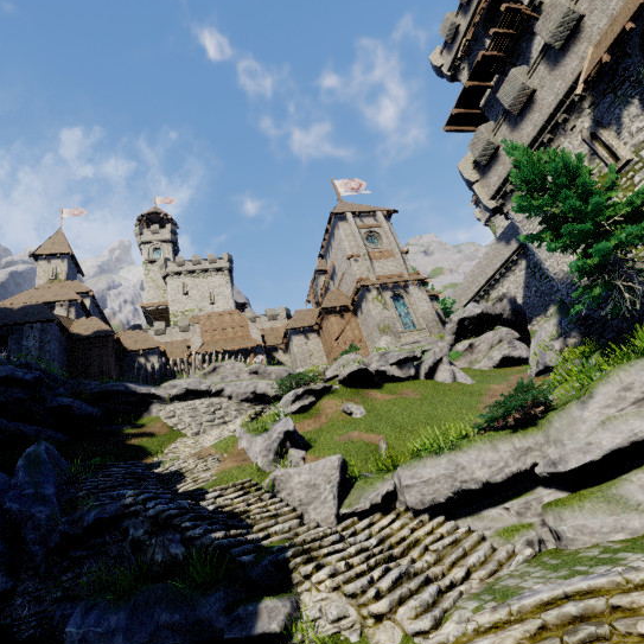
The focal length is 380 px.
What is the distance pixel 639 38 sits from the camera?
14632mm

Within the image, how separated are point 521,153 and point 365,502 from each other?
14838mm

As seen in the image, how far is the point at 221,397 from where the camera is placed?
24109 mm

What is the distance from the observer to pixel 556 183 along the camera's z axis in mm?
13846

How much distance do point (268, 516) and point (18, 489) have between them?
7633 millimetres

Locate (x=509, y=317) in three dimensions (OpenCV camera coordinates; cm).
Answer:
(1409, -33, 2856)

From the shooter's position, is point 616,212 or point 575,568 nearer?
point 575,568

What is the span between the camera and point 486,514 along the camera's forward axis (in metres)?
9.12

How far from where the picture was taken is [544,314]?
35635 millimetres

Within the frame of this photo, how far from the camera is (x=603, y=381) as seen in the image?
28.2 feet

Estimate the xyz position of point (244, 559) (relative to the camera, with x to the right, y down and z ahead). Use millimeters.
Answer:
(-1562, 4818, 7626)

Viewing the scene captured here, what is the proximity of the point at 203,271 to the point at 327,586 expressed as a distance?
199ft

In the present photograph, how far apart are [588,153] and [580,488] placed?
15.4 m

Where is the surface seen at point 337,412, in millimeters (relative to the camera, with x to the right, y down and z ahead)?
(723, 4216, 17627)

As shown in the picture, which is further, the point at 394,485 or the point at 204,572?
the point at 394,485

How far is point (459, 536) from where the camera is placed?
858cm

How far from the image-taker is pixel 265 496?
36.9 feet

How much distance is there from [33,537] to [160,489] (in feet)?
11.0

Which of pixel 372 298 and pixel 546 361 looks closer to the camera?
pixel 546 361

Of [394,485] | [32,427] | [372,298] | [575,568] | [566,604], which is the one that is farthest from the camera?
[372,298]

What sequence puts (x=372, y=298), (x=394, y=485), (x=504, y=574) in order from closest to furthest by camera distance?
(x=504, y=574) < (x=394, y=485) < (x=372, y=298)

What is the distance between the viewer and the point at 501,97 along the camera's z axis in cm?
2003

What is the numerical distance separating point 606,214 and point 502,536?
11.6 m
